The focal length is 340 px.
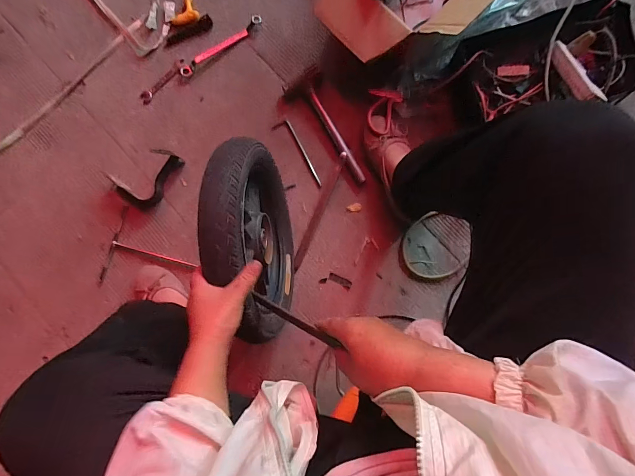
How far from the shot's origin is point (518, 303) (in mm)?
393

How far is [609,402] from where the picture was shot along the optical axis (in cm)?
23.2

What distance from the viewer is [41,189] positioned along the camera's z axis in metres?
0.816

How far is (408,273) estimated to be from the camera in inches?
30.31

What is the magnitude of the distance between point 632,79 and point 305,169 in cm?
69.4

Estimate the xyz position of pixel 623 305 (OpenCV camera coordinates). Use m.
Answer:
(0.294, 0.065, 0.328)

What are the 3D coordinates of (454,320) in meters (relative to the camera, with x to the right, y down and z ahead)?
(0.172, 0.104, 0.431)

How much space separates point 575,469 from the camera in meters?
0.169

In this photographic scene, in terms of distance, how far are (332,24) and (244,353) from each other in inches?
29.14

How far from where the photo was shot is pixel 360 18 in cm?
69.7

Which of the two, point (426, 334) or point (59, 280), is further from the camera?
point (59, 280)

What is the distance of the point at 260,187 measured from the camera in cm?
64.6

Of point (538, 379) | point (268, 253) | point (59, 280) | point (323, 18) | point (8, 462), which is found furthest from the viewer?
point (59, 280)

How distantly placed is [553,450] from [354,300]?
1.952ft

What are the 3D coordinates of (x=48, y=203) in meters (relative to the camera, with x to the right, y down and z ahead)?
(-0.640, -0.083, 0.812)

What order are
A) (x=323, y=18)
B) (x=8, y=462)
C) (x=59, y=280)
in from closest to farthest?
(x=8, y=462) < (x=323, y=18) < (x=59, y=280)

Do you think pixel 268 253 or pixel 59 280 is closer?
pixel 268 253

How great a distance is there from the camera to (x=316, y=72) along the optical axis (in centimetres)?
77.7

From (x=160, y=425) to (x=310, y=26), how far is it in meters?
0.809

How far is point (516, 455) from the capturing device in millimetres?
184

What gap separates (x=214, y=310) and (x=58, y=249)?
62.6cm

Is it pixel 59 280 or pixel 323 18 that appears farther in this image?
pixel 59 280

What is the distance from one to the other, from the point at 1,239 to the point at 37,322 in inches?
8.30
